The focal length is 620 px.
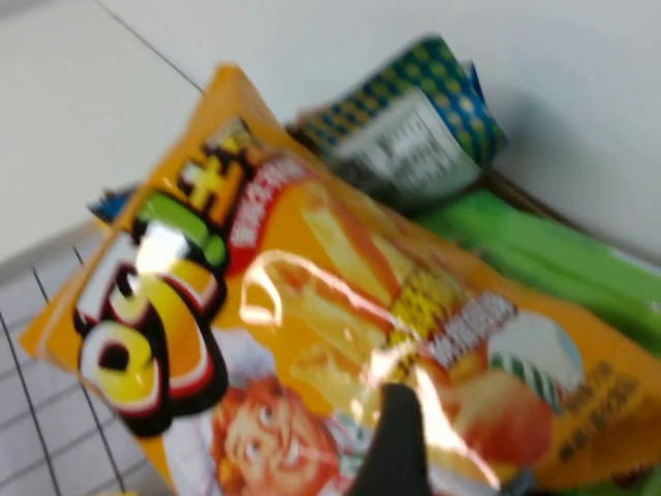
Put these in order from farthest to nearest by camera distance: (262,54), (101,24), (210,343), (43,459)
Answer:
(101,24) > (262,54) > (43,459) > (210,343)

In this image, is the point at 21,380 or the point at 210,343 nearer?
the point at 210,343

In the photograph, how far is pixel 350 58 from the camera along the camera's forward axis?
452 mm

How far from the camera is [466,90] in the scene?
31.0 cm

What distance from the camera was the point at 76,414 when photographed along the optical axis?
0.459 m

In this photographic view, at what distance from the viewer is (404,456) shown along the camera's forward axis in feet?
0.286

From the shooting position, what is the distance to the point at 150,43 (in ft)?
2.711

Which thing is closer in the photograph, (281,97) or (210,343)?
(210,343)

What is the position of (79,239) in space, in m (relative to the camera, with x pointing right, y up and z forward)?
(-0.230, 0.021, 0.580)

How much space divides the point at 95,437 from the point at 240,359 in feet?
0.869

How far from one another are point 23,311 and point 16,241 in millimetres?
98

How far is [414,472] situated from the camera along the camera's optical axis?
8.3 centimetres

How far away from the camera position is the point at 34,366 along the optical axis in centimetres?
49.5

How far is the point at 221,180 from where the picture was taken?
24.6 cm

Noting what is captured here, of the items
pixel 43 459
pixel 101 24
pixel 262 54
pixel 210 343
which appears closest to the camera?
pixel 210 343

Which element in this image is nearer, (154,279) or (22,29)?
(154,279)

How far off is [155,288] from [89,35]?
2.480 feet

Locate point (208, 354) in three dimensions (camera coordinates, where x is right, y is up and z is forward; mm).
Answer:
(-45, -35, 234)

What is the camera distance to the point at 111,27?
884 millimetres

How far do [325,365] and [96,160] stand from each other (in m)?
0.538

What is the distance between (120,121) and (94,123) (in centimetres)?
3.1

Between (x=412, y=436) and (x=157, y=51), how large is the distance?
81.5 centimetres

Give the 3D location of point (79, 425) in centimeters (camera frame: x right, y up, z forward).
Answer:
(-17.9, -11.7, 45.2)
